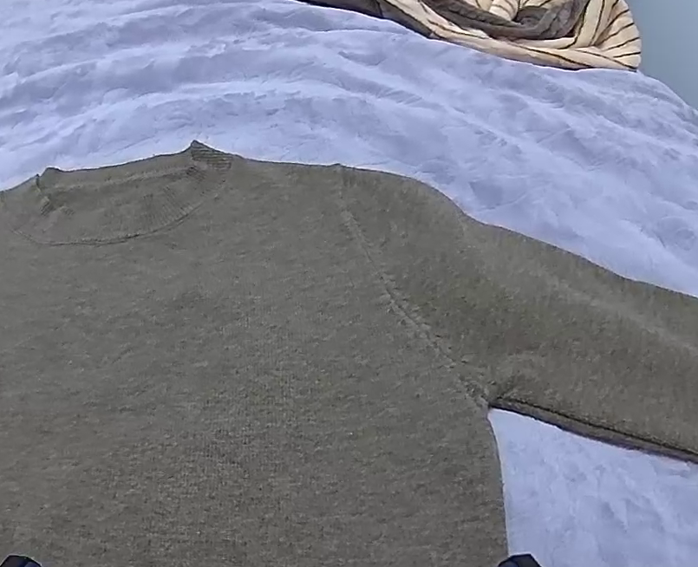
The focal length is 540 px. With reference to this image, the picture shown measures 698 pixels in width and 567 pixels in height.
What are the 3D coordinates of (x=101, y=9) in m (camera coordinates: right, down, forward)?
(-0.345, -0.442, 0.678)

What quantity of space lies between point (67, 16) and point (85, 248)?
60.2 cm

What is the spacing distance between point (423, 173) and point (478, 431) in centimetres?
21.6

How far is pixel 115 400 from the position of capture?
23.4cm

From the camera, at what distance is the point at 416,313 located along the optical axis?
11.29 inches

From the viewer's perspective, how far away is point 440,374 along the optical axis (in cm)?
25.7

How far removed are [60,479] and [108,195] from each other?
0.219 m

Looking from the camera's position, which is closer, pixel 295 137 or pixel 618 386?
pixel 618 386

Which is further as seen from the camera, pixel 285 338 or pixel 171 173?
pixel 171 173

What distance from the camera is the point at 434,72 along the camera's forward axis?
0.488 metres

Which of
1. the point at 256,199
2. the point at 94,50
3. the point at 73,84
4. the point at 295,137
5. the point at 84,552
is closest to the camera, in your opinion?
the point at 84,552

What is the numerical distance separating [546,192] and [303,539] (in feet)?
1.008

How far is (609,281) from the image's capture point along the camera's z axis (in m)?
0.325

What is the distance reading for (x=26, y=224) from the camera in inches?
13.00

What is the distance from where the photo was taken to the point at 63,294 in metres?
0.286

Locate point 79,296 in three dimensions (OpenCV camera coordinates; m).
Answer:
(-0.156, 0.002, 0.285)

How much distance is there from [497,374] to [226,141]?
266 millimetres

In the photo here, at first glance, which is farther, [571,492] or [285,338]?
[285,338]

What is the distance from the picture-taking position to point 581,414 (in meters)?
0.246

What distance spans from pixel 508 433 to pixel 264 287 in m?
0.152

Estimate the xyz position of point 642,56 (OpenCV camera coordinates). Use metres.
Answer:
(0.394, -0.322, 0.589)

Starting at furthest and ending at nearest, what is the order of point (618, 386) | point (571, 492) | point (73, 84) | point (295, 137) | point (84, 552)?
point (73, 84), point (295, 137), point (618, 386), point (571, 492), point (84, 552)

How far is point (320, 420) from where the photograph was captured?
0.770 feet
